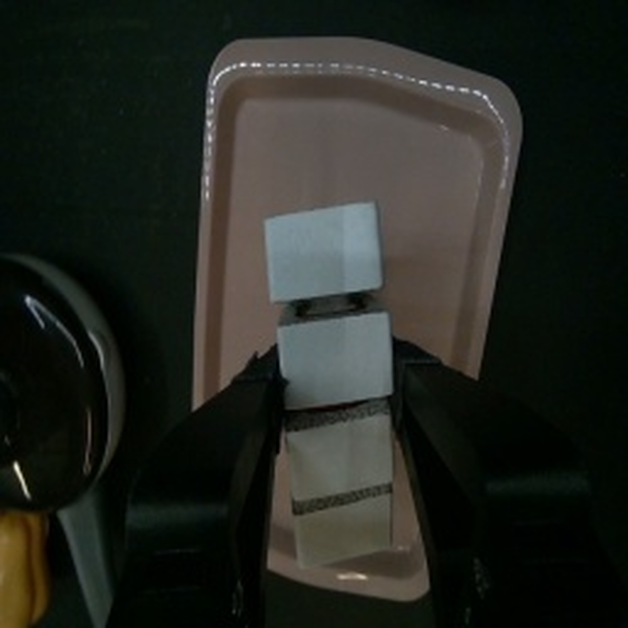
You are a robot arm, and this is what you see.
**Question:** Which is closest to the camera between the white sushi roll at x=337, y=369 and the plate at x=455, y=222?
**Answer:** white sushi roll

**Question:** Find the distance between the point at x=158, y=256 and the camera. Report lengths in centimeters. No need to be exact.
**Answer:** 23

**Question:** From this vantage point, how far off is the point at x=457, y=293 (centimeters)? No need to be exact.
**Answer:** 20

**Question:** In terms of distance to the camera, which is greater: the point at x=74, y=28 or the point at x=332, y=594?
**Answer:** point at x=332, y=594

**Question:** I need to know which of the point at x=165, y=273 and the point at x=185, y=585 is farther from the camera.
**Answer:** point at x=165, y=273

**Question:** What is the Euclidean distance between the plate at x=455, y=222 and the white sushi roll at x=337, y=369 (centimeters)? No need to be exact.
**Answer:** 11

**Question:** Can you tell how far the point at x=148, y=364 is from the camera (centimeters)? No need to be exact.
**Answer:** 24

